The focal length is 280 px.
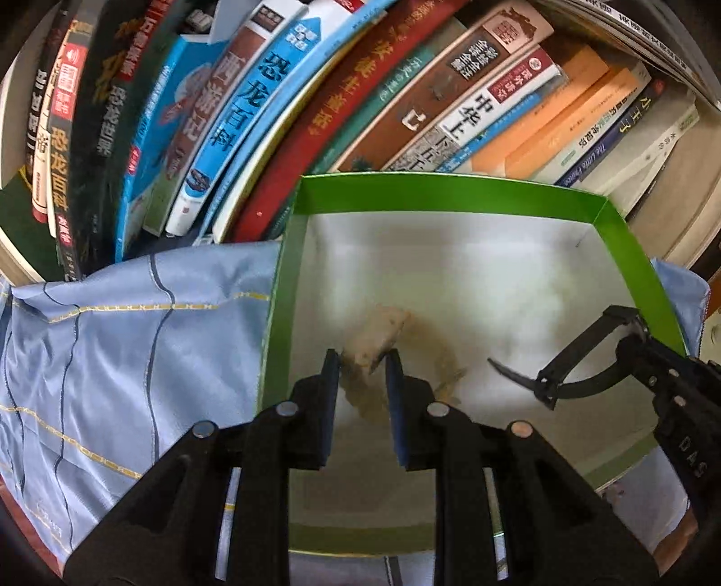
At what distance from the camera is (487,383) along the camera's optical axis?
16.5cm

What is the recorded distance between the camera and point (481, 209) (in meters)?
0.194

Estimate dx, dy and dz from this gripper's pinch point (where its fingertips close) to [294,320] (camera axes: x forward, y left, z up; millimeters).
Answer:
(19, 37, 16)

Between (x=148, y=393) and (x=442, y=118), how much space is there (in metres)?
0.286

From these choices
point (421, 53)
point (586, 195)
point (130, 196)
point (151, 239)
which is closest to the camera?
point (421, 53)

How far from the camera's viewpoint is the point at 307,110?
136 millimetres

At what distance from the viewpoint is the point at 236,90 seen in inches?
4.86

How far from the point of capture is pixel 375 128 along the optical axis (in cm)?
15.3

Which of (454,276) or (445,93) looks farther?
(454,276)

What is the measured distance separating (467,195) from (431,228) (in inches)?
1.59

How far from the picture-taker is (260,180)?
17.5cm

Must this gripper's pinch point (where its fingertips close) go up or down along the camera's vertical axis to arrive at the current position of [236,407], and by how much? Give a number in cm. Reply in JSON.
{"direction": "down", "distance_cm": 4.6}

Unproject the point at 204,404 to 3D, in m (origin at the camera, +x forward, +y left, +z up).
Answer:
(0.158, 0.109, -0.082)

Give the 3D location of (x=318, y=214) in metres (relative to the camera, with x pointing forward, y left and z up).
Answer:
(0.200, 0.032, 0.054)

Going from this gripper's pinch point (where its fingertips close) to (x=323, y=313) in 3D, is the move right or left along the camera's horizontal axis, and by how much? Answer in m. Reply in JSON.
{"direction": "left", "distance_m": 0.027}

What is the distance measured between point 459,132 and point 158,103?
17.9 cm

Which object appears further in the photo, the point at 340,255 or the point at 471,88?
the point at 340,255

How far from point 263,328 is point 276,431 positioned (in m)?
0.133

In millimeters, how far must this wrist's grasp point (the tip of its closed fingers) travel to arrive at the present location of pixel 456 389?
78

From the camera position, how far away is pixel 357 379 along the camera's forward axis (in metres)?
0.118

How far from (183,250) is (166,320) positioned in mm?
61

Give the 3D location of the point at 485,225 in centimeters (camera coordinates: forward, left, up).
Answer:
(20.5, -10.1, 5.0)

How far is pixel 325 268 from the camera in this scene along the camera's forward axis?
8.58 inches

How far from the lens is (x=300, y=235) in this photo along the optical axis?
0.173 meters

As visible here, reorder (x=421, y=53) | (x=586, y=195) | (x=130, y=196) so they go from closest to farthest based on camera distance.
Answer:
(x=421, y=53)
(x=130, y=196)
(x=586, y=195)

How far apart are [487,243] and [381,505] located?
21.3cm

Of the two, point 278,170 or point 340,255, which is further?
point 340,255
